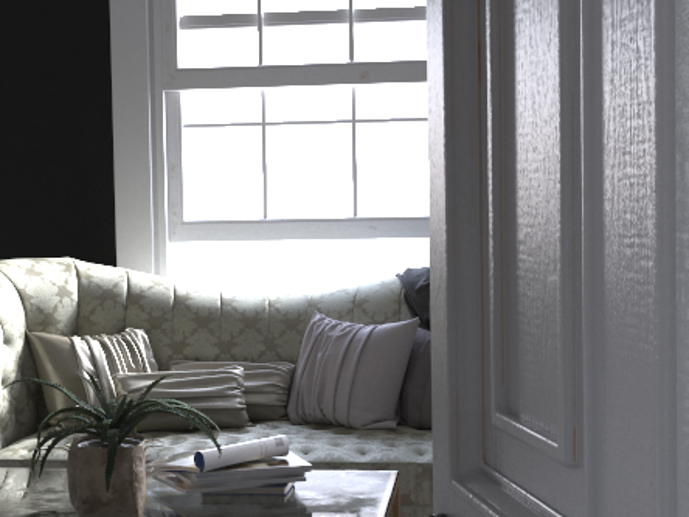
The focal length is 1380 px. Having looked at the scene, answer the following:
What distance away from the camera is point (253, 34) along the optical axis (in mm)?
6461

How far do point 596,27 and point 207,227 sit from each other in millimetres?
5735

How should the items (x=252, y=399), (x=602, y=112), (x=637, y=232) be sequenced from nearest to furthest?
(x=637, y=232), (x=602, y=112), (x=252, y=399)

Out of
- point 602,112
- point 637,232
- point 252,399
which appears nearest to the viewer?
point 637,232

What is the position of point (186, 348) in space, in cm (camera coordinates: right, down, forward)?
(-68, 39, 589)

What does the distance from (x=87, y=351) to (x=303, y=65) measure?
1741 millimetres

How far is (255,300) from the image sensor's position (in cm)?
602

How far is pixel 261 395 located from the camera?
5.67 m

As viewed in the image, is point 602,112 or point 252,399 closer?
point 602,112

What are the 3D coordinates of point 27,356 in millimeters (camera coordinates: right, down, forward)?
(-1312, 404, 5632)

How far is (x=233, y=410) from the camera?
5479 mm

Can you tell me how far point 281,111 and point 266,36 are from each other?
0.35 meters

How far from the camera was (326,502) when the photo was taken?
3.54 metres

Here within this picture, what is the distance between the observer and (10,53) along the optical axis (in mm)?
6665

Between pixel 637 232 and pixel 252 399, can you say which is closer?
pixel 637 232

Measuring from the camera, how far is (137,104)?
647cm

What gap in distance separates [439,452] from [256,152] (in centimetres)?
529

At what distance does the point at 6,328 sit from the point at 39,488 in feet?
6.11

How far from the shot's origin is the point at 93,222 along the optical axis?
6.66 metres

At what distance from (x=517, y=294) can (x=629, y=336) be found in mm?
301

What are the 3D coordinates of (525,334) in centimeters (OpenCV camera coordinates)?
(14, 6, 110)

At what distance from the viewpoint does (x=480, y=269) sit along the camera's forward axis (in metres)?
1.22
